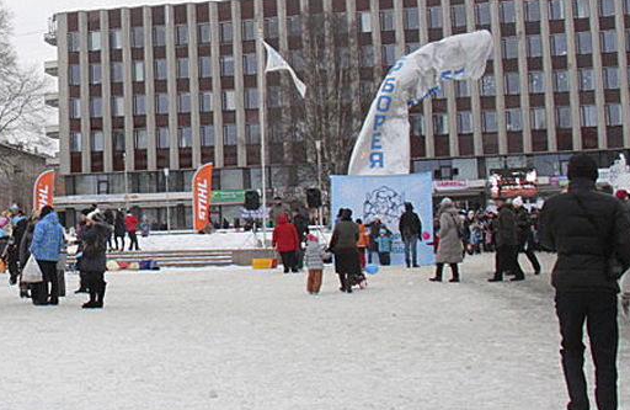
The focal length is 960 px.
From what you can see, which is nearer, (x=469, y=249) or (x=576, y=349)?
(x=576, y=349)

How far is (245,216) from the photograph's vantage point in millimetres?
55922

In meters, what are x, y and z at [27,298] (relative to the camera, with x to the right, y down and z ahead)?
(-5.67, 1.86, 18.70)

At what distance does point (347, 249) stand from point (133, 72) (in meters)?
58.4

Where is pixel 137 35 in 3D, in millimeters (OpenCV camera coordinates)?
(-13881, -13287, 74118)

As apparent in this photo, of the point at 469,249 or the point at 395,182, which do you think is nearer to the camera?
the point at 395,182

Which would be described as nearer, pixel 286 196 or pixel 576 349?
pixel 576 349

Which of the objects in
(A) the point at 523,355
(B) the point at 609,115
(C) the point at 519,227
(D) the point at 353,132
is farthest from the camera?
(B) the point at 609,115

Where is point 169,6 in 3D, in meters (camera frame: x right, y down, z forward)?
(-11.35, -15.47, 74.09)

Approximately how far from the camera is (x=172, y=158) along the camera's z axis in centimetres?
7409

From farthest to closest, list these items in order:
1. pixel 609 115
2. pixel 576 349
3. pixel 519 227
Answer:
pixel 609 115 > pixel 519 227 > pixel 576 349

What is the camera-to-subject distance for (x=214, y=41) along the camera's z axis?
7364cm

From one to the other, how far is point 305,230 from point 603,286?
23.5 meters

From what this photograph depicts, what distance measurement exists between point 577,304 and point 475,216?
107ft

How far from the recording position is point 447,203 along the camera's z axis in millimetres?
20412

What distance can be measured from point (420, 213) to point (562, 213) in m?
20.2

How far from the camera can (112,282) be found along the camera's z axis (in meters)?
23.8

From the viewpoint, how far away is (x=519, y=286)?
1918cm

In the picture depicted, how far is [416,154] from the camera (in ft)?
239

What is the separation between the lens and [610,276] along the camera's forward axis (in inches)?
237

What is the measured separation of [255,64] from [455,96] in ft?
50.0

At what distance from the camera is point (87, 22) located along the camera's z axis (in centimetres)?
7446

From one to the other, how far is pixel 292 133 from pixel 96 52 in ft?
66.1
